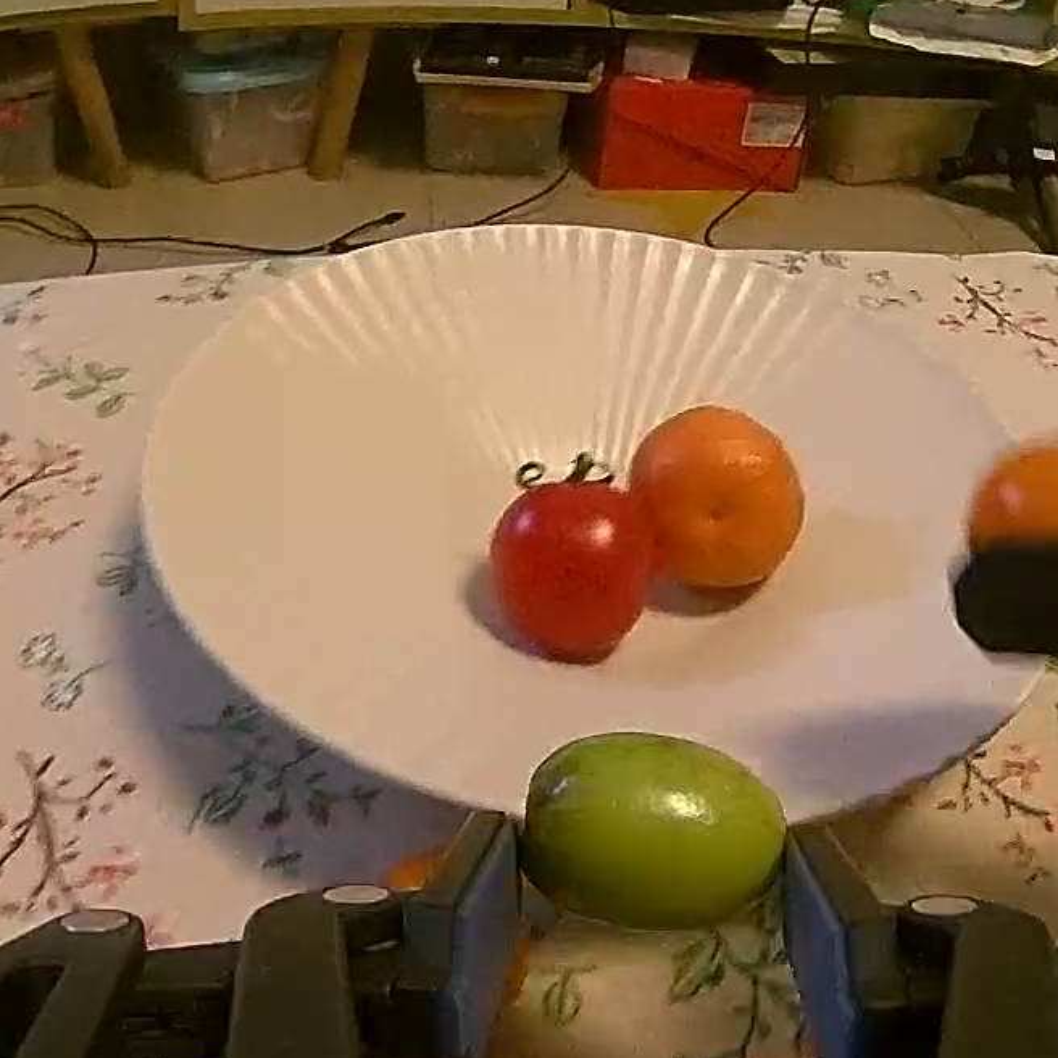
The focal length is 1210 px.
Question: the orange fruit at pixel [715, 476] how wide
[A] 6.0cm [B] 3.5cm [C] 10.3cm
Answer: B

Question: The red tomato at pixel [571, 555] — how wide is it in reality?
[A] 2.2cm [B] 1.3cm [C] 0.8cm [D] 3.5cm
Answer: D

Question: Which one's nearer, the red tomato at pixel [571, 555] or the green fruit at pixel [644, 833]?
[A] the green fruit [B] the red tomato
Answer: A

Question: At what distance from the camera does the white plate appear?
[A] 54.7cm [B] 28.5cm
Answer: B

